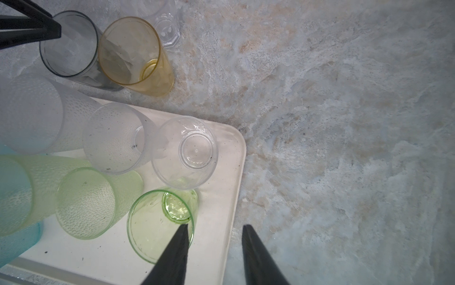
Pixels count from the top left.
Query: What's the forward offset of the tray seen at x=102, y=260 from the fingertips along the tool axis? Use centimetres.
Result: ~8.8cm
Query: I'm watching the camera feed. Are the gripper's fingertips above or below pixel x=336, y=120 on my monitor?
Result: below
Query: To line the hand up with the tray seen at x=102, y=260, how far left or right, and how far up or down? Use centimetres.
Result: left: 17.9cm / down: 18.5cm
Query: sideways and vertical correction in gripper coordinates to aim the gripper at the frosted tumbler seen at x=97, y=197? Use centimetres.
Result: left: 12.7cm / down: 4.2cm
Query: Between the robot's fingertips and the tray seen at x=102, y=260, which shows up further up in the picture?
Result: the robot's fingertips
